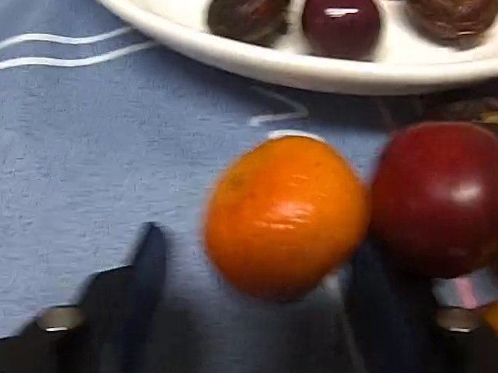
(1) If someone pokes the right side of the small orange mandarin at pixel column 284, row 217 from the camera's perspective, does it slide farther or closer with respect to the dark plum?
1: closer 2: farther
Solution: 2: farther
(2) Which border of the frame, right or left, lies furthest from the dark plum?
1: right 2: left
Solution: 2: left
